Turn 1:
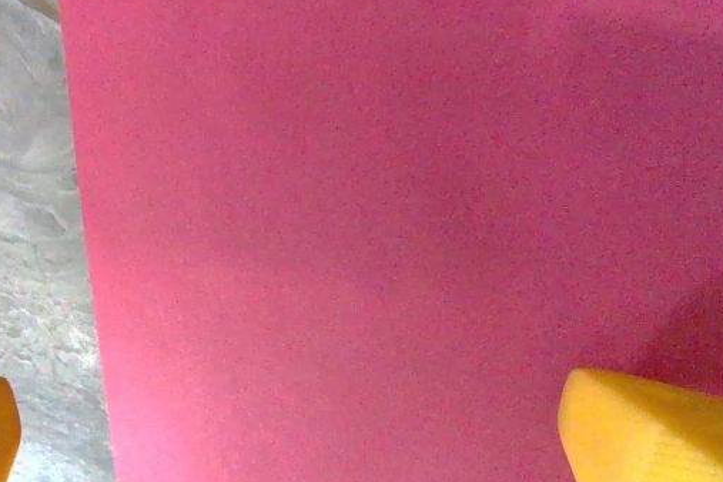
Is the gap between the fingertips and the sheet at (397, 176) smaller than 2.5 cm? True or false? false
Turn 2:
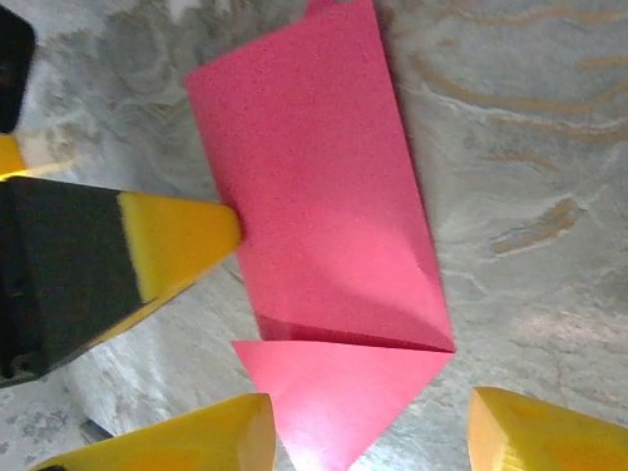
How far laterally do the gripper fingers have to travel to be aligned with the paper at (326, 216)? left by 1.3 cm
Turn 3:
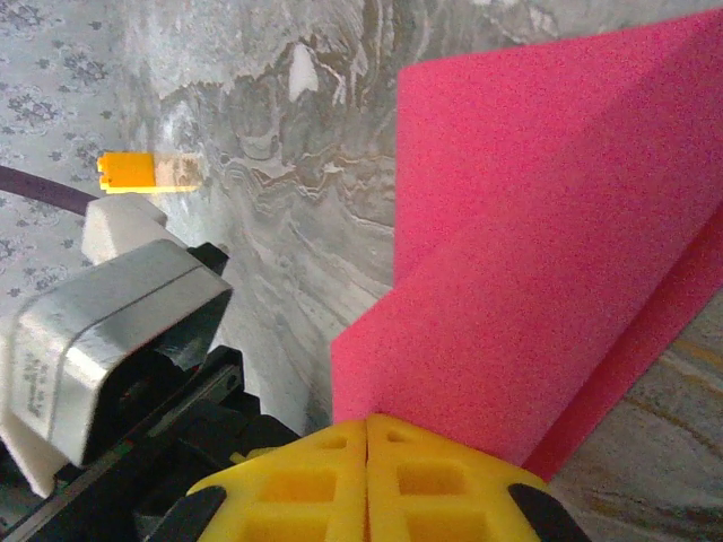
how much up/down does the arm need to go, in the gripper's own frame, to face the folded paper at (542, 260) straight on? up by 4.7 cm
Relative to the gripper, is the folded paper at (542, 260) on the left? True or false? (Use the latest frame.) false
